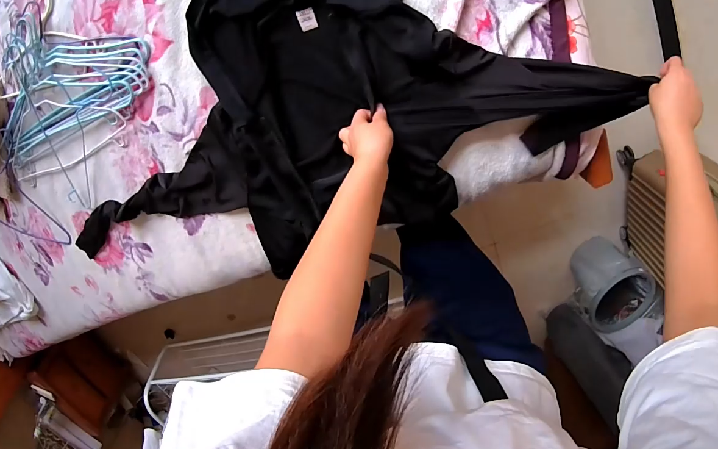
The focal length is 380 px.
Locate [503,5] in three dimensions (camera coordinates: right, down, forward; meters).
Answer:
(0.180, -0.284, 0.397)

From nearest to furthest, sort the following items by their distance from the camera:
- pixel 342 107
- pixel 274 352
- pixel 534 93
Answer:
1. pixel 274 352
2. pixel 534 93
3. pixel 342 107

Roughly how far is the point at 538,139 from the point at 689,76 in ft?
0.810

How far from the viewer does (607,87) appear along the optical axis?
37.7cm

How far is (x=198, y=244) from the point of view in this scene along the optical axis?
613 millimetres

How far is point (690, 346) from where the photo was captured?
7.80 inches

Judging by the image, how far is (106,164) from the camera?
535mm

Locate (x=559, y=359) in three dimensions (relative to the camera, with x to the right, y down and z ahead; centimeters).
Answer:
(76.9, 53.7, 123.9)

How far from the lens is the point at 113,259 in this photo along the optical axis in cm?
65.9

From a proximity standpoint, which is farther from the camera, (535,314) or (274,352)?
(535,314)

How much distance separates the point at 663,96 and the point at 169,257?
808mm

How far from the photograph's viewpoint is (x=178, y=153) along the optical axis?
529 mm

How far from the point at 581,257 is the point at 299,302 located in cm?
127.6

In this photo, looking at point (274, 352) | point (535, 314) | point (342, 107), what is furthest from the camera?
point (535, 314)

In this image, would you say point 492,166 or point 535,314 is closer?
point 492,166

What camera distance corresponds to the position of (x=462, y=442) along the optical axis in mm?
243

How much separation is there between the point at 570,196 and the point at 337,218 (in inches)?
46.79

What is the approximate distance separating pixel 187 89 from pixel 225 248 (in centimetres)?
27.5

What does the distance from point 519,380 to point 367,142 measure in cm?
34.1

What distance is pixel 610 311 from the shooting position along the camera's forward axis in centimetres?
113.0

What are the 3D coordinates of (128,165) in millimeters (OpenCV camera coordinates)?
(-393, -95, 541)

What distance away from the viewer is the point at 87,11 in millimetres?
406
